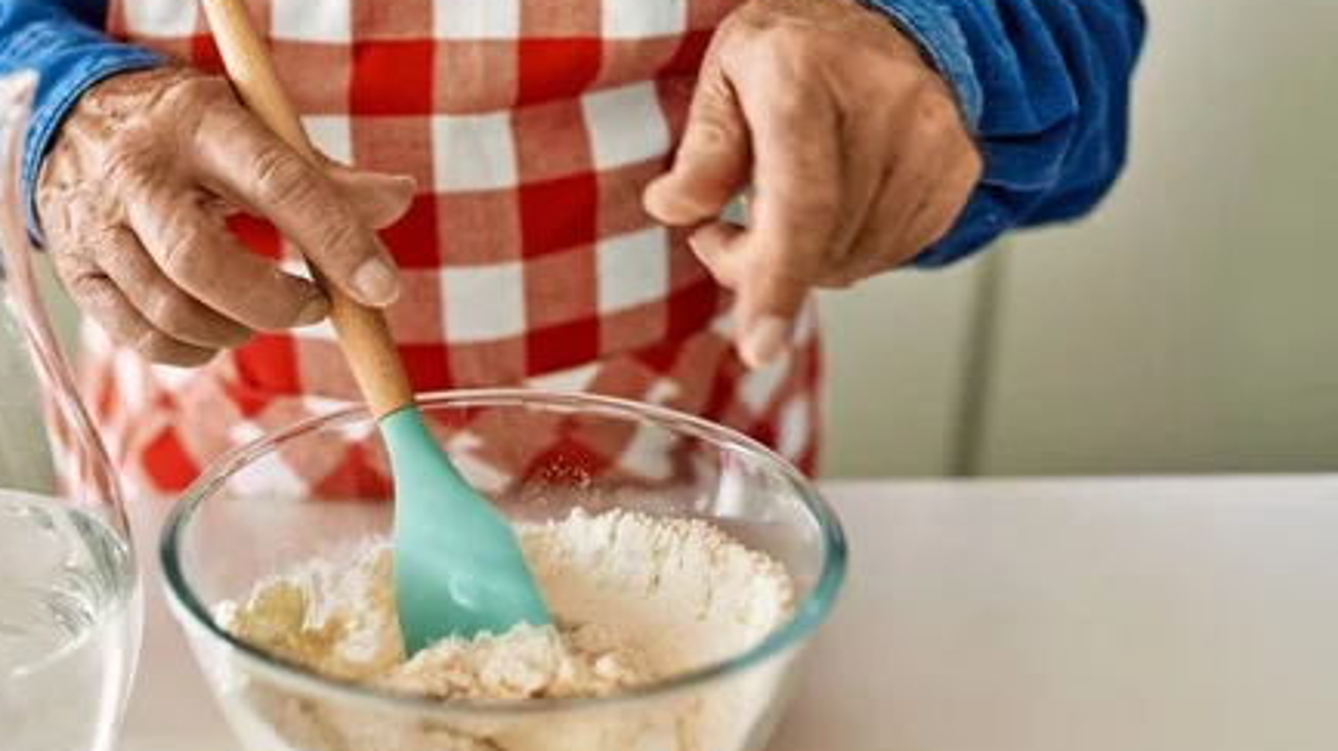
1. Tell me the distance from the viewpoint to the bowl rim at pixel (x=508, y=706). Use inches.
~31.0 inches.
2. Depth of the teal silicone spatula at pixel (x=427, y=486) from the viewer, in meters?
~0.930 meters.
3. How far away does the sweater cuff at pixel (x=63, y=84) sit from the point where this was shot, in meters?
~1.018 meters.
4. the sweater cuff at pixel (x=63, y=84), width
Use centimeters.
~8.3 centimeters.
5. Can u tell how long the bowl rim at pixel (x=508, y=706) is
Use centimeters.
~21.3 centimeters.
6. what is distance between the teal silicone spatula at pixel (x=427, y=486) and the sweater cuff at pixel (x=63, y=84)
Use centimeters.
~22.3 centimeters.
